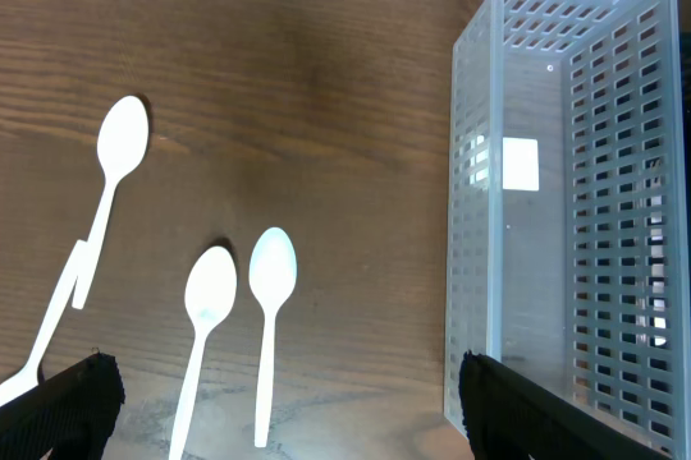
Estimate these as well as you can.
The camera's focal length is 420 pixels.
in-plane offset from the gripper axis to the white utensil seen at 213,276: 5.5 cm left, 10.0 cm down
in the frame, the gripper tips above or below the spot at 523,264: below
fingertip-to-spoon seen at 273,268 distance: 23.4 cm
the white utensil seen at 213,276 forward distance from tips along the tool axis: 20.0 cm
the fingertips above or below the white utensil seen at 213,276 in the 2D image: below
